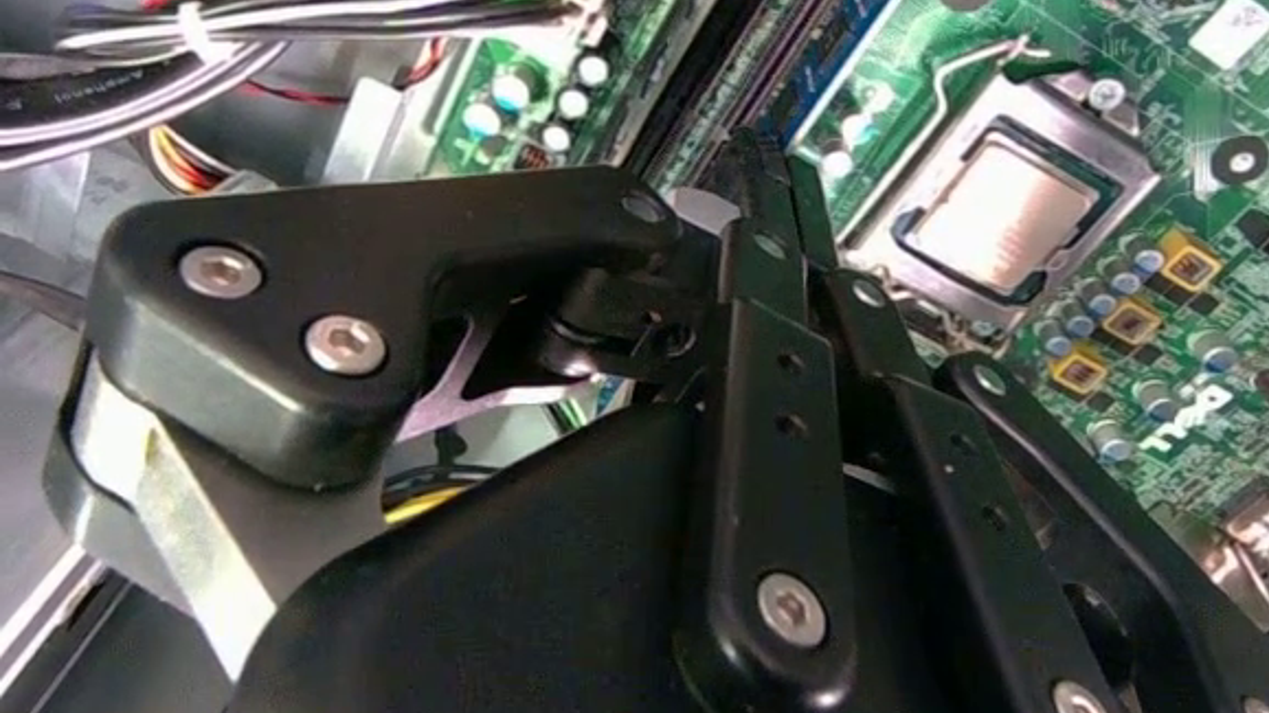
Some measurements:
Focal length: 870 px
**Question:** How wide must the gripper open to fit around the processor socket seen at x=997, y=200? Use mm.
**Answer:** 56 mm

